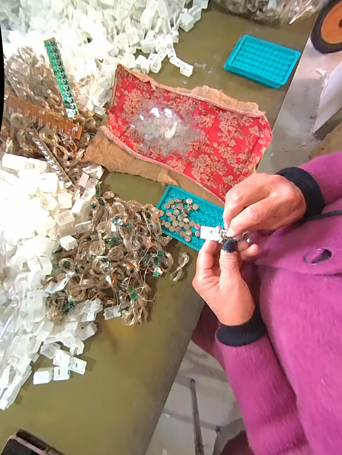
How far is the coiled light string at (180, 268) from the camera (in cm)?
32.7
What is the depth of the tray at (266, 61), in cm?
40.5
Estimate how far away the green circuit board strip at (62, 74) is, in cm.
32.0
